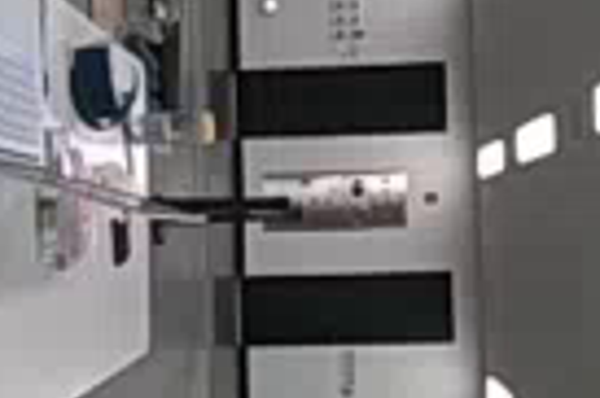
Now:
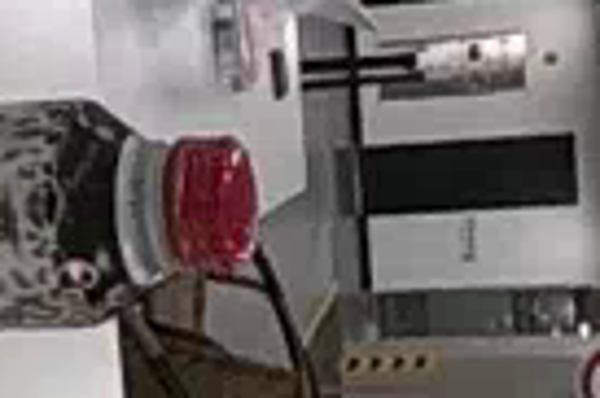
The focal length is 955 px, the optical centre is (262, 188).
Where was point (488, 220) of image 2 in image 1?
[367, 355]
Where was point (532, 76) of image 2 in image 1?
[412, 214]
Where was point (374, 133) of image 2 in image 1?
[257, 263]
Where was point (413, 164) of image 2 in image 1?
[294, 295]
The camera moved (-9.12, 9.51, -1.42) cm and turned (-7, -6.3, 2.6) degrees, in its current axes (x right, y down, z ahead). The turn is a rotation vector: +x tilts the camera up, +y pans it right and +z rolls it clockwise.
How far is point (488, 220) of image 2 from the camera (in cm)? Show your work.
Match in image 1: (367, 355)
Lens distortion: small
With the camera's turn undone = (367, 355) rotated by (7, 6.3, -2.6) degrees = (478, 231)
Parallax in y = 231 − 220 = 11 px
Pixels from centre = 231 − 188 = 43 px
Depth = (focal length × move down − pixels from centre × move ahead) / parallax = (955 × 9.51 − 43 × (-1.42)) / 11 = (9082.05 − (-61.06)) / 11 = 9143.11 / 11 = 831.2 cm
